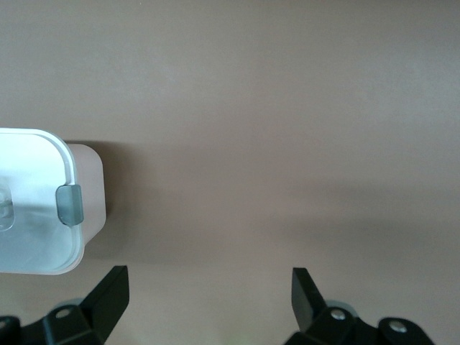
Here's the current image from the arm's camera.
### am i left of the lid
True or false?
False.

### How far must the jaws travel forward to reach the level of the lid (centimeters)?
27.6 cm.

